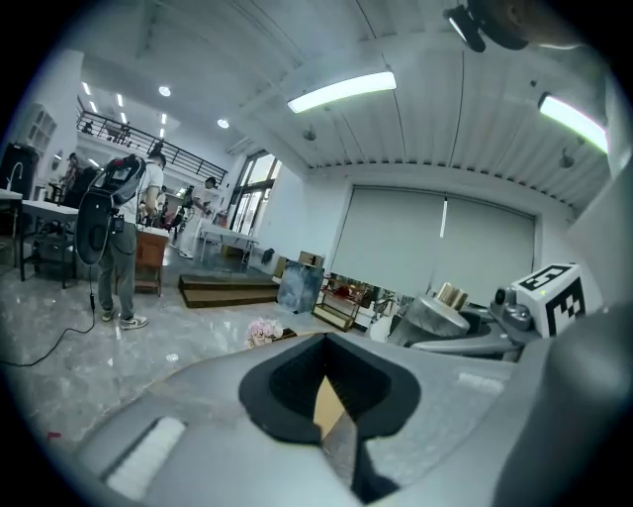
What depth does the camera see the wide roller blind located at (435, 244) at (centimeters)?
I'd say 191.3 cm.
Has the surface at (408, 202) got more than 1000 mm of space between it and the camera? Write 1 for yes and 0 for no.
1
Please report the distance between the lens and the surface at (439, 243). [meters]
Close to 1.884 m.
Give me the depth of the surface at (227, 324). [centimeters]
Roughly 136.1 cm.
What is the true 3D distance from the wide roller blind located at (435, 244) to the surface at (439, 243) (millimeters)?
It comes to 64 mm.
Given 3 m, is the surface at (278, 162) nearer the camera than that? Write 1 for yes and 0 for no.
0
